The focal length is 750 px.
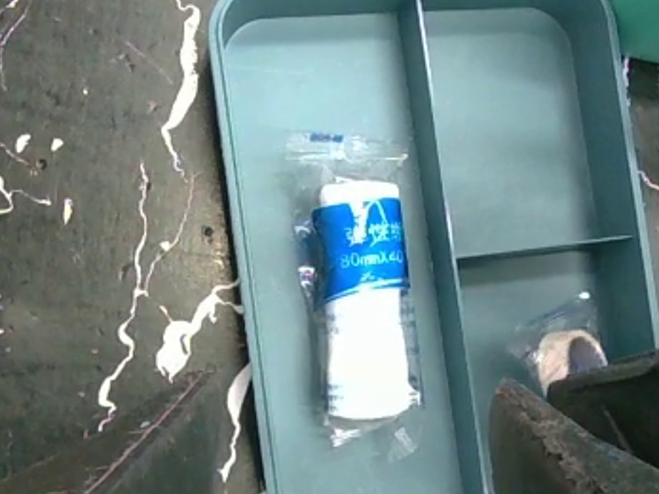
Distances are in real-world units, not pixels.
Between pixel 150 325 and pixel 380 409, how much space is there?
0.090 meters

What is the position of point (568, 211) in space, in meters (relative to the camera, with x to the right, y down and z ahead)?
(0.099, -0.014, 0.306)

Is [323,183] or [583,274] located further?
[583,274]

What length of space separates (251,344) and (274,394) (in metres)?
0.034

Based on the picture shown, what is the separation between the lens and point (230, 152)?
0.260 m

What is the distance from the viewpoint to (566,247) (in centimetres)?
29.4

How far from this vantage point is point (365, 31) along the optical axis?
0.985 feet

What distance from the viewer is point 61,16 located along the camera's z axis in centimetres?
28.4

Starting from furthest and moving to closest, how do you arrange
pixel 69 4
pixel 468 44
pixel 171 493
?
pixel 468 44 → pixel 69 4 → pixel 171 493

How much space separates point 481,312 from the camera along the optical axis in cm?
29.5

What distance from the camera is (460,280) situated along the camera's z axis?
0.295 meters

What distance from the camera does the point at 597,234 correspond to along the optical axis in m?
0.306

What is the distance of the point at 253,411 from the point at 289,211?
0.076 m

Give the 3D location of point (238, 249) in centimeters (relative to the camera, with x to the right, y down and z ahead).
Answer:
(-3.1, 0.1, 25.6)

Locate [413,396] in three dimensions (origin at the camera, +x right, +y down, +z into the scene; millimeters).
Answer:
(31, 55, 268)

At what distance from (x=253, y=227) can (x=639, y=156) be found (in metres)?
0.167

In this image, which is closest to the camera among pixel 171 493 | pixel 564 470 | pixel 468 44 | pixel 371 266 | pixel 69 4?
pixel 564 470

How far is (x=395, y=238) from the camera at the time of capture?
26.7cm

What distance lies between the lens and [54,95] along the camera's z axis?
280 millimetres

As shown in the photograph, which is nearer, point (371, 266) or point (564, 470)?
point (564, 470)

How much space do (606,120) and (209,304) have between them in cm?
17.1

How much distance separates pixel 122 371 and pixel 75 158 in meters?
0.079

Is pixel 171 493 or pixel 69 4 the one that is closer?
pixel 171 493
